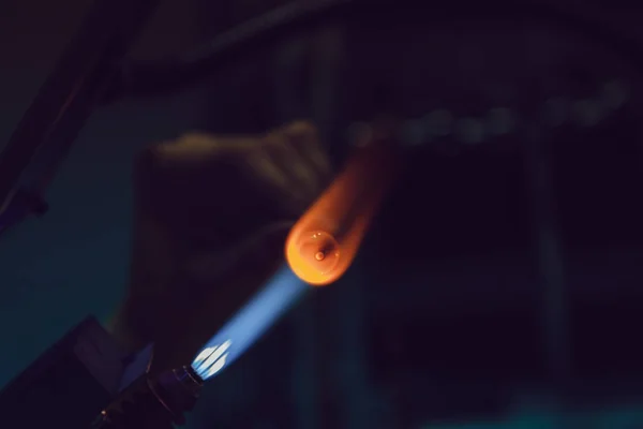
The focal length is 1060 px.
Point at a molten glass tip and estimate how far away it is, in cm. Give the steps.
Pixel: (314, 256)
Opposite edges: (299, 235), (331, 281)
Size in pixels = sqrt((331 - 299)**2 + (281 - 235)**2) = 56 px
Real size ~ 2.5 cm
Depth = focal length * real size / size in pixels = 1060 * 2.5 / 56 = 47.3 cm
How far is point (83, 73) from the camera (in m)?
0.446
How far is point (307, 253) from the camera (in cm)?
47.3
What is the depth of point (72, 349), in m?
0.475
